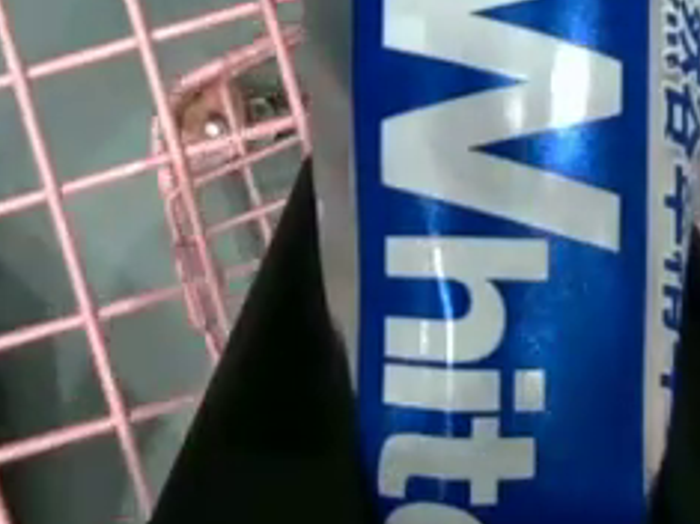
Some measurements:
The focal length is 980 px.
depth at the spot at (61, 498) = 81.1 cm
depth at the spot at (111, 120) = 81.8 cm
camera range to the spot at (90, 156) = 82.8 cm
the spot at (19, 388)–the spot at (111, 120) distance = 22.9 cm
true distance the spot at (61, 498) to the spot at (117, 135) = 29.9 cm
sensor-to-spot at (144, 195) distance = 82.9 cm
